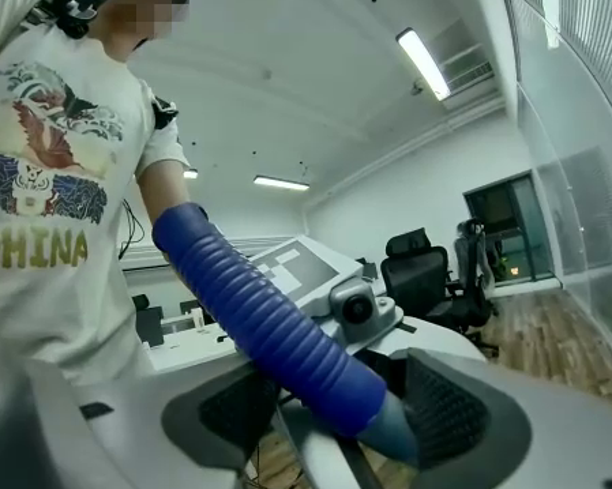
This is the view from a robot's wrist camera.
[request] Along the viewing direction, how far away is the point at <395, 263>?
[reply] 148.8cm
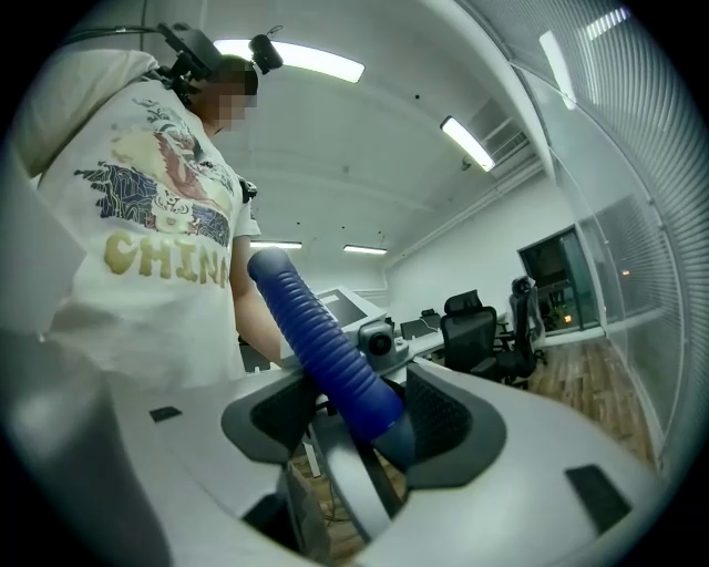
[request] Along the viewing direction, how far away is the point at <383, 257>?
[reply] 613.5cm
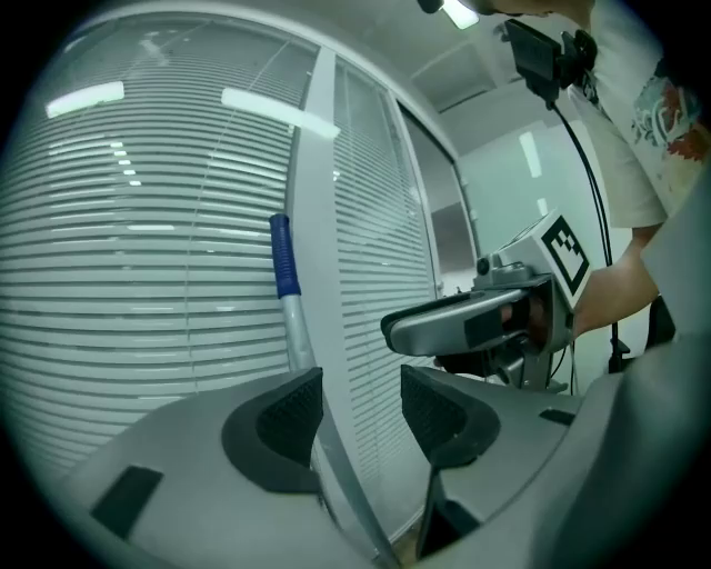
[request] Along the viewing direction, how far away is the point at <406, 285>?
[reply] 49.8cm
